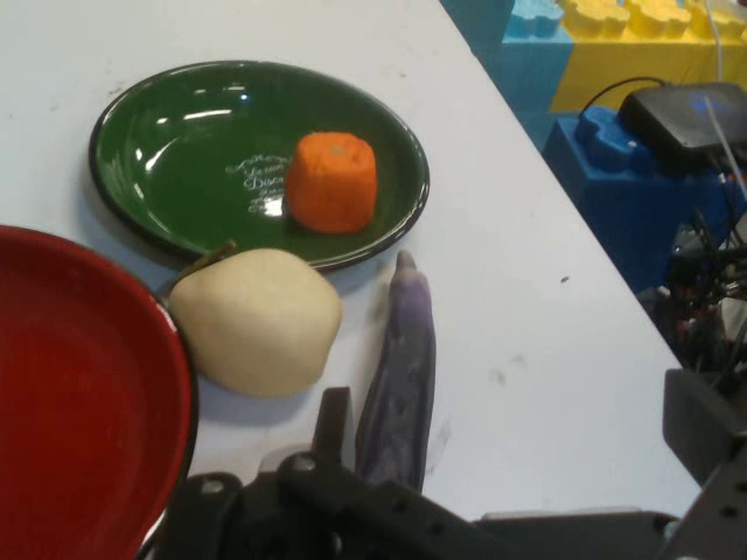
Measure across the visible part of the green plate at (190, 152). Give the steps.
Actual span ≈ 22.0 cm
Edges: (91, 148), (428, 178)
Span in the image = √((428 - 91)² + (178 - 148)²) = 338 px
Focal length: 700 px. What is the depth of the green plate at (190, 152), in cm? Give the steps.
Distance from the camera = focal length · actual span / span in the image = 700 · 22.0 / 338 = 45.6 cm
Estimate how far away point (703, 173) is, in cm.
103.5
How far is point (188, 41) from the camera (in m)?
0.613
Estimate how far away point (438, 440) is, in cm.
38.6
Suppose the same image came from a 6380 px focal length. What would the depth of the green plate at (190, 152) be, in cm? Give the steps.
Distance from the camera = focal length · actual span / span in the image = 6380 · 22.0 / 338 = 415.3 cm
